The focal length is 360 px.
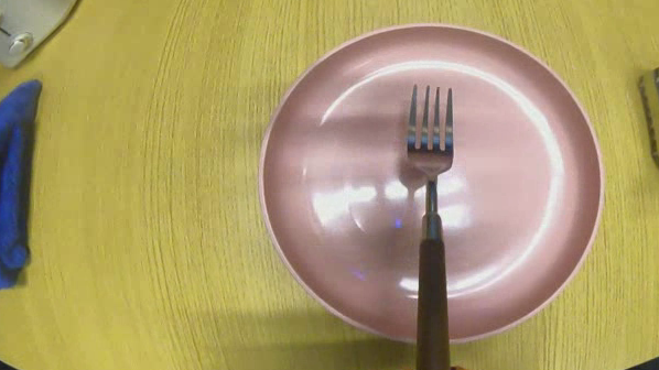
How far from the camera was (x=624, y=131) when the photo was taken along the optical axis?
208 millimetres

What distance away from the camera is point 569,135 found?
19.4 cm

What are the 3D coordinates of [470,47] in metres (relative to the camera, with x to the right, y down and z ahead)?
(0.083, -0.106, 0.203)

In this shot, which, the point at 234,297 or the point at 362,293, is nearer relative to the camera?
the point at 362,293

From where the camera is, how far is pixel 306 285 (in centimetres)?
19.1

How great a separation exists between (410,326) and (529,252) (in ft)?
0.313

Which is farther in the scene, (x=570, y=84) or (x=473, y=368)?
(x=570, y=84)

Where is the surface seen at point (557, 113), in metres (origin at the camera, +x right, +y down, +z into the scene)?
(0.146, -0.060, 0.197)

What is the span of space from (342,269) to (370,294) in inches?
0.97

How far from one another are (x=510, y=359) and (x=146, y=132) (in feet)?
1.103

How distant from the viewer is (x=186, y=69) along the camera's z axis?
257mm

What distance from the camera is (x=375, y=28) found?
24.1 cm

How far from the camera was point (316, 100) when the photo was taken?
0.218 metres

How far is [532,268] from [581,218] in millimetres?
51

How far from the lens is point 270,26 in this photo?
0.829 feet

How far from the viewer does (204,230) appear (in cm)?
23.6

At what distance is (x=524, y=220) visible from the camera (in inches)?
7.96

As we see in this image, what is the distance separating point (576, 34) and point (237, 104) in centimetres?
28.0

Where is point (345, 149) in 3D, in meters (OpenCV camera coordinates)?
(0.009, -0.025, 0.220)

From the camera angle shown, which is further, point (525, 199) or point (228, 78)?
point (228, 78)

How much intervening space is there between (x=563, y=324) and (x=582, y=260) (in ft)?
0.215
